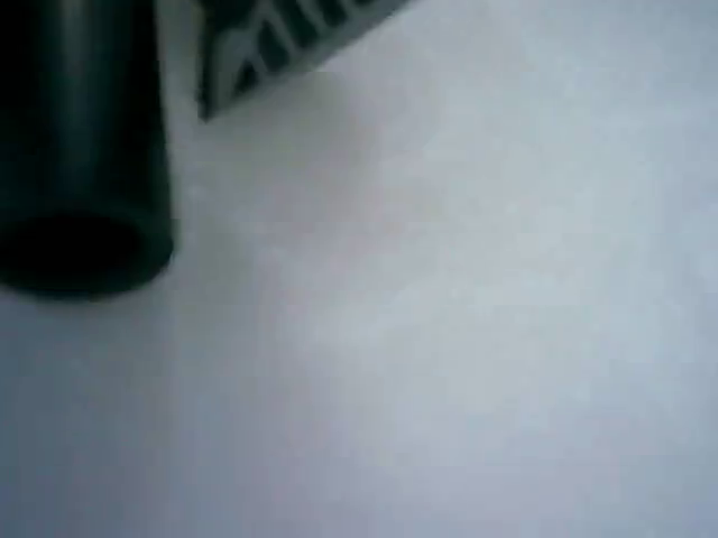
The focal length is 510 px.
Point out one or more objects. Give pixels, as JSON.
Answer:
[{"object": "black sleeve", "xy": [79, 147]}]

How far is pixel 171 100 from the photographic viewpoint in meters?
0.131
